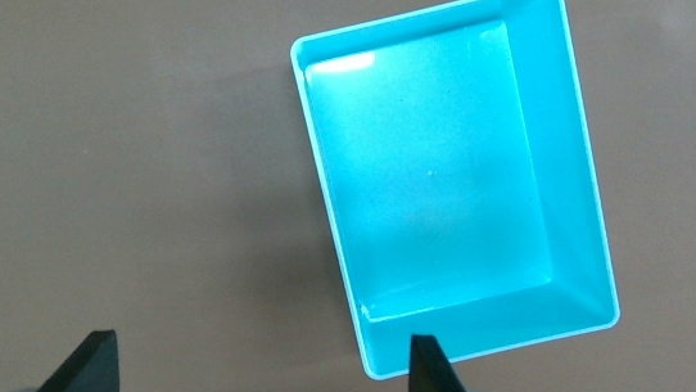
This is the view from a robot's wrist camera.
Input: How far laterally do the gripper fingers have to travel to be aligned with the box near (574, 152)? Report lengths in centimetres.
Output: 26.5 centimetres right or so.
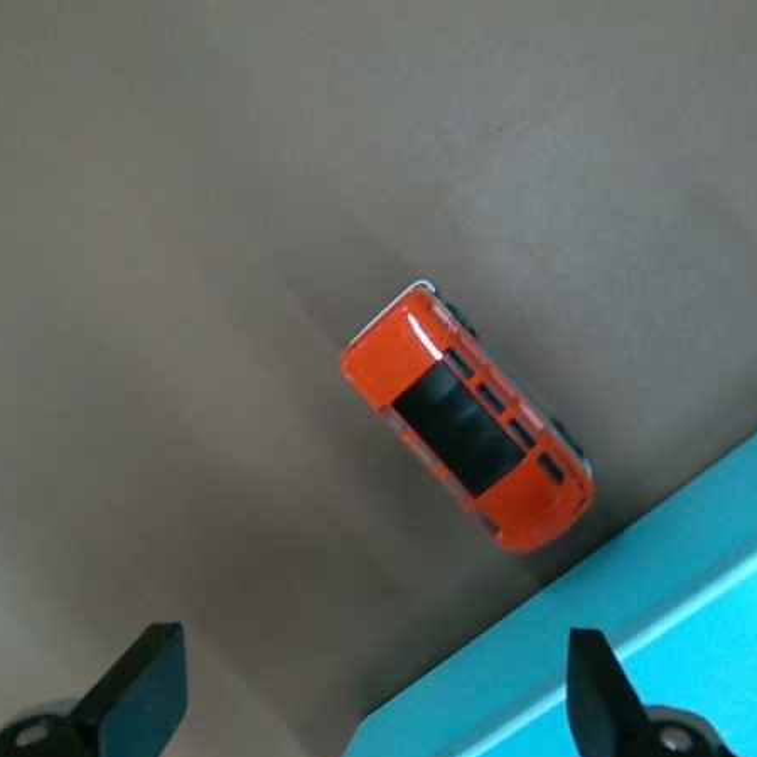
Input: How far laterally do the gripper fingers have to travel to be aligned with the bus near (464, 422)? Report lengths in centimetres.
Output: 2.7 centimetres right or so.
